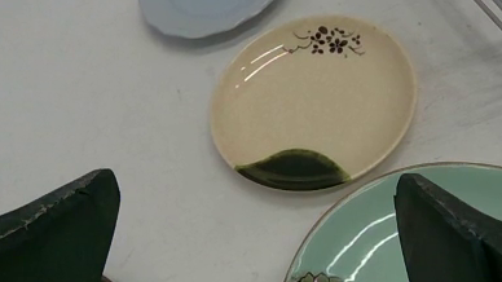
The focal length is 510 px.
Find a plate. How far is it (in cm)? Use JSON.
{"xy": [312, 105], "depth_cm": 37.4}
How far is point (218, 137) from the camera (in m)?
0.37
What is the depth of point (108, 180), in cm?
14.6
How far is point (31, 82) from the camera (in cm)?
48.5
